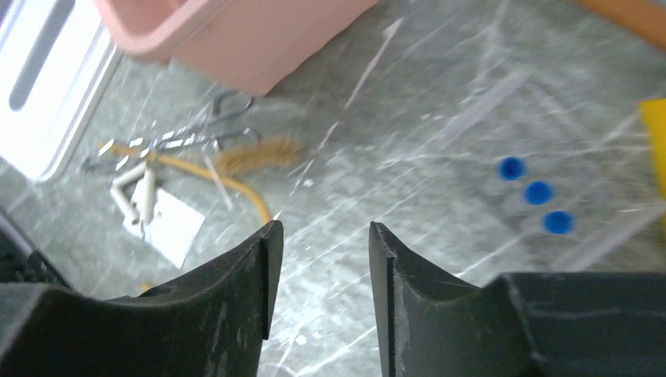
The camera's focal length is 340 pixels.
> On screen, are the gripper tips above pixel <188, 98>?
No.
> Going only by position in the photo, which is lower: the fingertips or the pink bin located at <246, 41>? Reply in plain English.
The fingertips are lower in the photo.
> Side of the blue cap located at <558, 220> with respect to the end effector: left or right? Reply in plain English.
The blue cap located at <558, 220> lies to the gripper's right.
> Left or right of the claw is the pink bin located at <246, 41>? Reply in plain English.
Measured against the claw, the pink bin located at <246, 41> lies left.
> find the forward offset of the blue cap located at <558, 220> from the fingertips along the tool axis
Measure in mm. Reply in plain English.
For the fingertips to be even with the blue cap located at <558, 220>, the arm must advance 66 millimeters.
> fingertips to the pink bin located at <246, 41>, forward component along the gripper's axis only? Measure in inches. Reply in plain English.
Counting only the direction the gripper points, the pink bin located at <246, 41> is ahead of the jaw tips by 6.5 inches.
